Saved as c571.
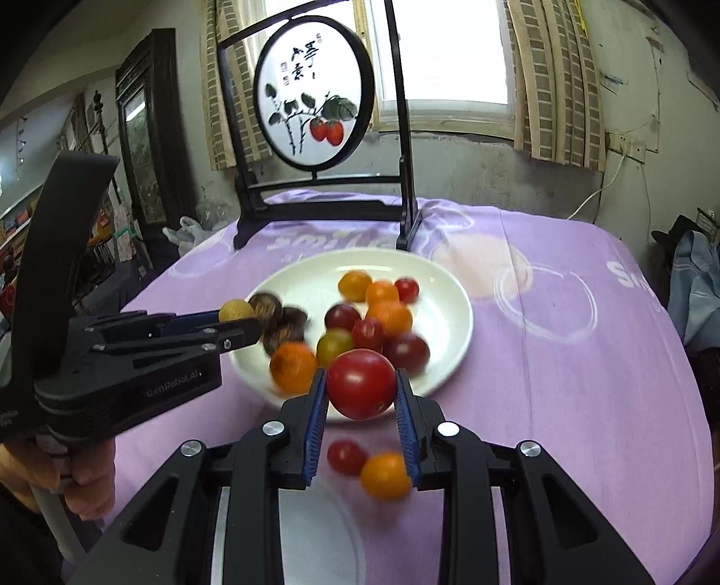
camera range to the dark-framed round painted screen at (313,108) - 36.4 cm.
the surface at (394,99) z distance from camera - 85.7 cm.
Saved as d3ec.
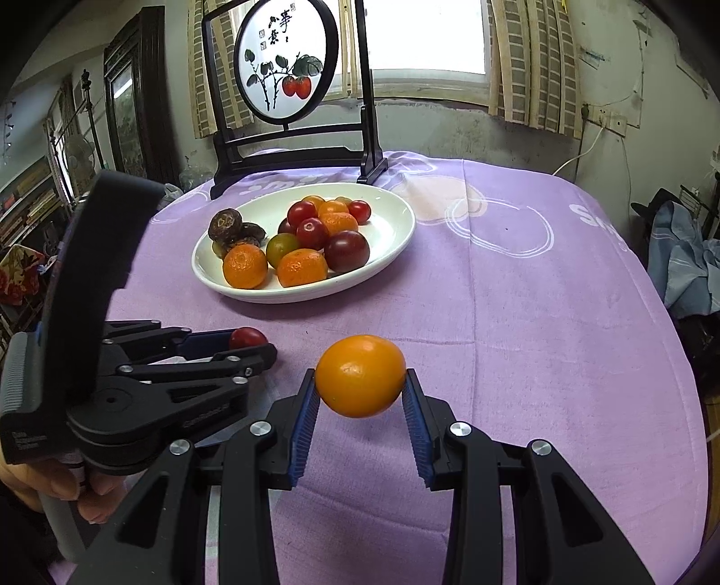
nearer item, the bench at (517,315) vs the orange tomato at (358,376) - The orange tomato.
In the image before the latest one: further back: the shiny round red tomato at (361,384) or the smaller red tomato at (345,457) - The smaller red tomato.
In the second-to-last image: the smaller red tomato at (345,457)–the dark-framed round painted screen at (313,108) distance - 47.4 cm.
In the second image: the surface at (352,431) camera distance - 16.0 cm.
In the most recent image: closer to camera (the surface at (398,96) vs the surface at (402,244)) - The surface at (402,244).
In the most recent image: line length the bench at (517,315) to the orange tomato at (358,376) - 17.6 cm.
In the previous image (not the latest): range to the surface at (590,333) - 23.7 cm.
